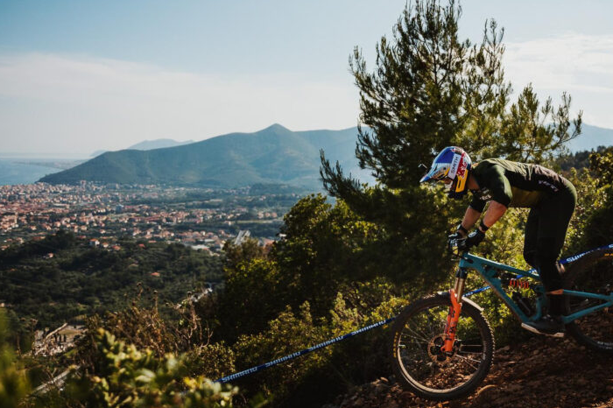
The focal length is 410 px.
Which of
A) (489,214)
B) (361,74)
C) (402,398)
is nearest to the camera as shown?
(489,214)

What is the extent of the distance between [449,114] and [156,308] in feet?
43.2

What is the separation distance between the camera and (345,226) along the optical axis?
26767mm

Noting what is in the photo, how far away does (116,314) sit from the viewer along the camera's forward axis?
766 inches

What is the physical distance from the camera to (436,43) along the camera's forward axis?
700 inches

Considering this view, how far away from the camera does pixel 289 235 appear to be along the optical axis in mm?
28943

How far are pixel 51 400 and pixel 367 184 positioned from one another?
1772cm

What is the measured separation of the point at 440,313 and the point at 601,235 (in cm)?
527

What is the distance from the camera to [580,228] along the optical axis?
815cm

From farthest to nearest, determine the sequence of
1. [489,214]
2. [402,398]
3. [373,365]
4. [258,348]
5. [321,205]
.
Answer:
[321,205]
[258,348]
[373,365]
[402,398]
[489,214]

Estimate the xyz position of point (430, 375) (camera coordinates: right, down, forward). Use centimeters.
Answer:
(155, 213, 483)

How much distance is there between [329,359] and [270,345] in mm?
2195

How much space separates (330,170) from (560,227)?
1626cm

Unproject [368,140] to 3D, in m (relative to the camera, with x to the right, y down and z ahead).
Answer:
(2.94, -2.92, 19.14)

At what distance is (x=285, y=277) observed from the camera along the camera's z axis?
26.8m

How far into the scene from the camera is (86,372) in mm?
2064

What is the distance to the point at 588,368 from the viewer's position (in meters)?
4.20

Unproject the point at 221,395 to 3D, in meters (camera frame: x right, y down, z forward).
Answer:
(-0.36, 0.82, 1.72)

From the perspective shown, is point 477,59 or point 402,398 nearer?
point 402,398

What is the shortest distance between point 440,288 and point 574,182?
20.4ft

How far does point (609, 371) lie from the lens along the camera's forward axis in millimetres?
3981

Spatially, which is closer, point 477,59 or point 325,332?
point 325,332

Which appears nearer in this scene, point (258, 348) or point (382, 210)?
point (258, 348)
